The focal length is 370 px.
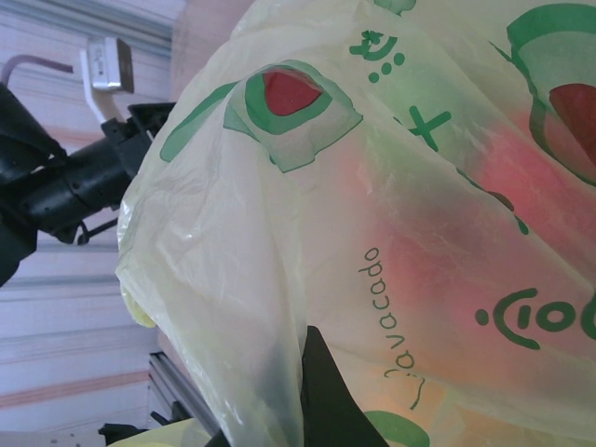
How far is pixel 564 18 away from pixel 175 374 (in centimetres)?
72.0

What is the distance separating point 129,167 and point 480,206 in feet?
0.843

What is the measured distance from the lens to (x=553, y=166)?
0.176m

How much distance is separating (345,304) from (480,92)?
0.136 metres

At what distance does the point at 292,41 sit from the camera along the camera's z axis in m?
0.211

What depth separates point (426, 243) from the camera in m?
0.203

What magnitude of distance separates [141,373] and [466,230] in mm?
854

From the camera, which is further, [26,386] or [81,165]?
[26,386]

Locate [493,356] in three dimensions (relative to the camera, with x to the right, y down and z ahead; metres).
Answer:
(0.100, 0.069, 0.185)

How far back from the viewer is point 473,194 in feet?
0.643

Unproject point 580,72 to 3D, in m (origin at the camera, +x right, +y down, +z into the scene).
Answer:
(0.132, -0.069, 0.169)

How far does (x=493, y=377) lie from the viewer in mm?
183

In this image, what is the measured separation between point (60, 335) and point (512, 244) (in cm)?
84.7

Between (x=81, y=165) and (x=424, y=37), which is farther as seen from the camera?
(x=81, y=165)

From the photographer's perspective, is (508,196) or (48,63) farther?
(48,63)

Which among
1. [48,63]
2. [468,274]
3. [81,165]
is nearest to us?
[468,274]

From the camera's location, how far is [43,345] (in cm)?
73.2

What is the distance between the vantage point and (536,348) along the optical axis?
0.177 m

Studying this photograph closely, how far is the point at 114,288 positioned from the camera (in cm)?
79.4

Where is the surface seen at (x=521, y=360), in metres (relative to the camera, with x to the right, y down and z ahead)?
(0.111, 0.069, 0.180)

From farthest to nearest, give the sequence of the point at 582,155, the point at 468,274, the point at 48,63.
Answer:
the point at 48,63, the point at 468,274, the point at 582,155

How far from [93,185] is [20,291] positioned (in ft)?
1.832

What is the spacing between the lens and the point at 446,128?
202 millimetres
